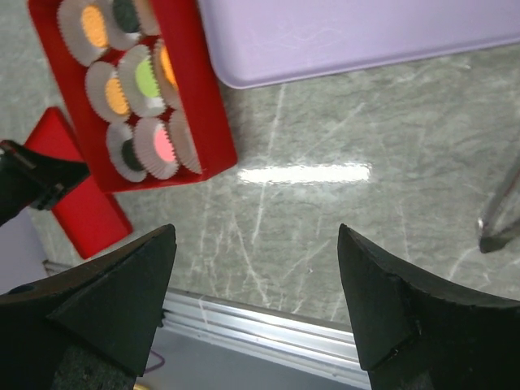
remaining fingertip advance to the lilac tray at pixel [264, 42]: 23.7 cm.
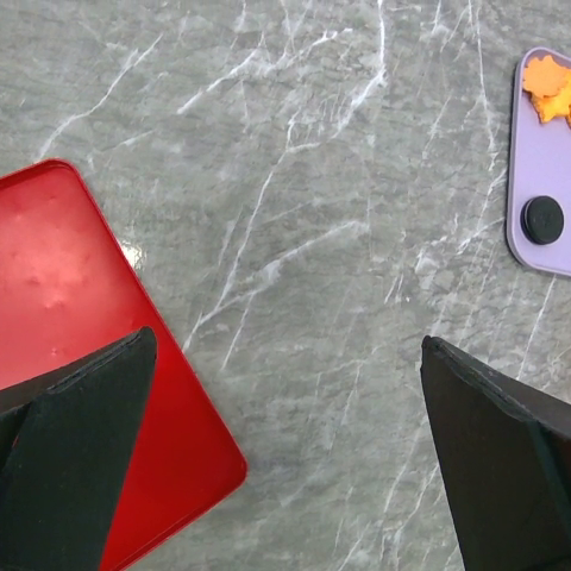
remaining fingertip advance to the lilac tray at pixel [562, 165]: 31.4 cm.
